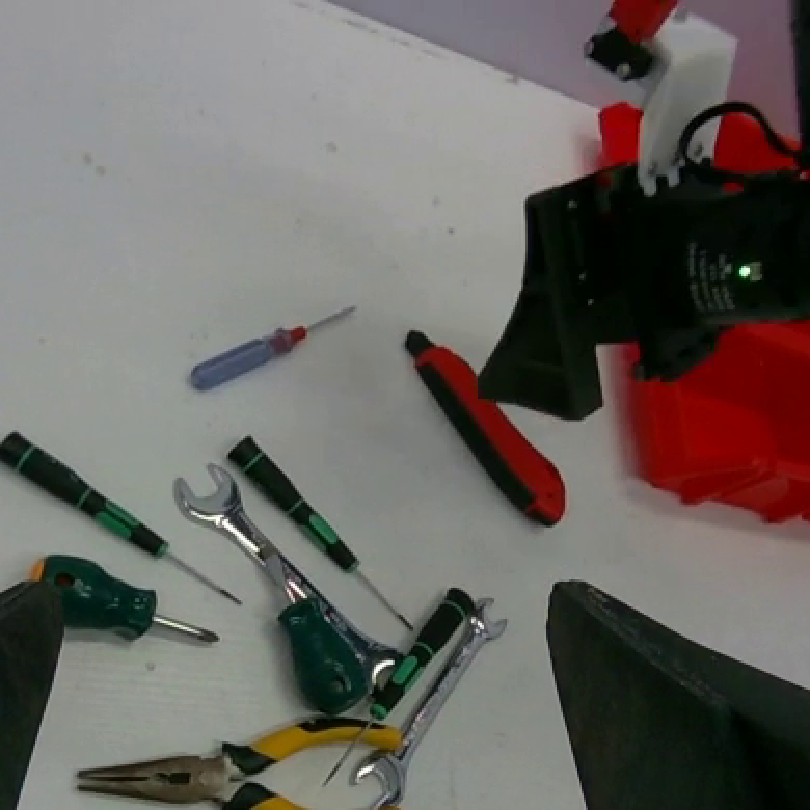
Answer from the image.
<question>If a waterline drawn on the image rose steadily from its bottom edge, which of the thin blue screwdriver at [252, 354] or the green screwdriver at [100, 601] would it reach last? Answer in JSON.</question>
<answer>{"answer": "the thin blue screwdriver"}</answer>
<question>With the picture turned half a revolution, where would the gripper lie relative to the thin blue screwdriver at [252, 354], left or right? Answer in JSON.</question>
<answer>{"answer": "left"}</answer>
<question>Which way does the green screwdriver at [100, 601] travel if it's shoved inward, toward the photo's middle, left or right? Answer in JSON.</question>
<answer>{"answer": "right"}</answer>
